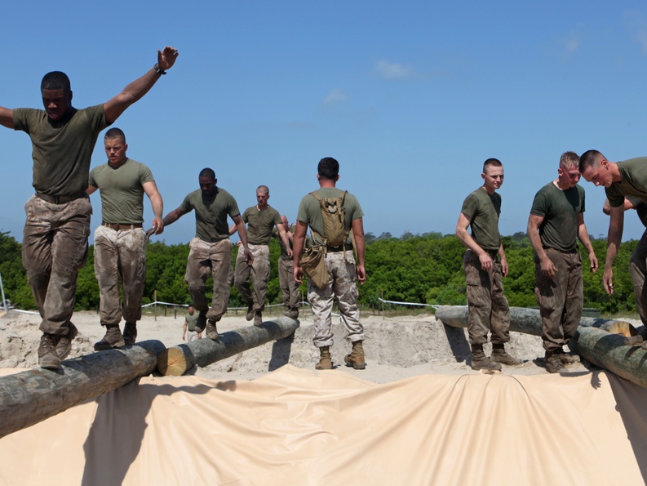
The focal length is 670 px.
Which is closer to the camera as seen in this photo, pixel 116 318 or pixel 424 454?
pixel 424 454

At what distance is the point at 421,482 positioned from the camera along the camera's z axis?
5.15 metres

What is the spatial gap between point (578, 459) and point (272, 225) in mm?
7164

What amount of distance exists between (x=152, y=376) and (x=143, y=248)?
1302 millimetres

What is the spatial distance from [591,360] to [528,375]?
2.00 ft

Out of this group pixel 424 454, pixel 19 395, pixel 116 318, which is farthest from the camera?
pixel 116 318

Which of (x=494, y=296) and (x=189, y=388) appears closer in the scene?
(x=189, y=388)

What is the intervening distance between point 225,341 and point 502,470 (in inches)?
161

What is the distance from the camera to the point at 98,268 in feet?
22.2

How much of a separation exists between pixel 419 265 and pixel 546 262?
44.2ft

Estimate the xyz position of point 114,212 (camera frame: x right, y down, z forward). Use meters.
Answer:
(-2.13, -0.31, 6.79)

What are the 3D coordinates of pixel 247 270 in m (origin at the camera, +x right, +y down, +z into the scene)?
(-1.26, 0.46, 11.13)

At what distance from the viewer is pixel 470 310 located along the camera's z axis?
25.3 ft

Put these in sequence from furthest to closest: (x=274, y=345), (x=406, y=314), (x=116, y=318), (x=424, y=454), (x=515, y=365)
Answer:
1. (x=406, y=314)
2. (x=274, y=345)
3. (x=515, y=365)
4. (x=116, y=318)
5. (x=424, y=454)

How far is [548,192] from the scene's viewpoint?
7044mm

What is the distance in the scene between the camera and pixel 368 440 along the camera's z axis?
549cm

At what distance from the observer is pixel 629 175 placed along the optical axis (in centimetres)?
539

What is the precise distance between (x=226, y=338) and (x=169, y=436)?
2.78 meters

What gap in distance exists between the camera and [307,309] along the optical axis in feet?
61.3

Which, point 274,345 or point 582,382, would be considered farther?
point 274,345

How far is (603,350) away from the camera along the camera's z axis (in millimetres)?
6121

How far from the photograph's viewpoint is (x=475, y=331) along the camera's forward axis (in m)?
7.63

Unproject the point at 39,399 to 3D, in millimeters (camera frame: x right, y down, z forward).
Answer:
(-1990, 1093, 4659)
